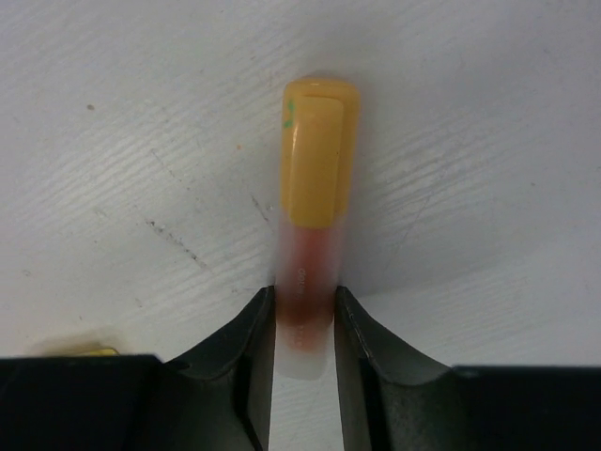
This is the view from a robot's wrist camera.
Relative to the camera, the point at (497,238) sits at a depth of 14.0 cm.
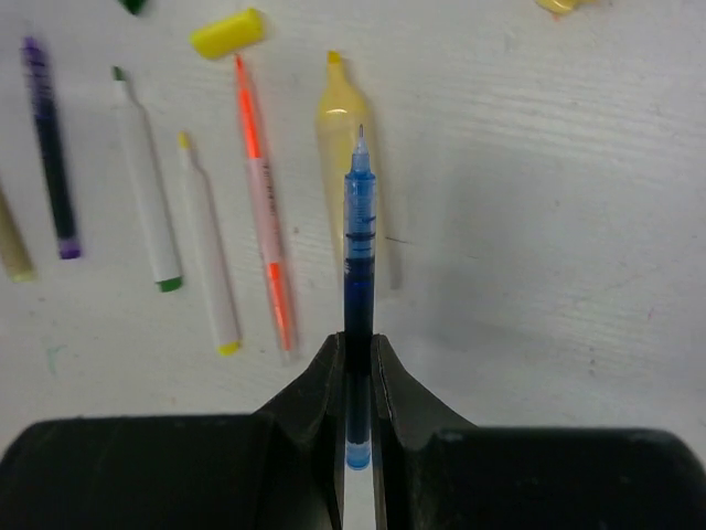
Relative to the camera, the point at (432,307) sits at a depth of 19.4 cm.
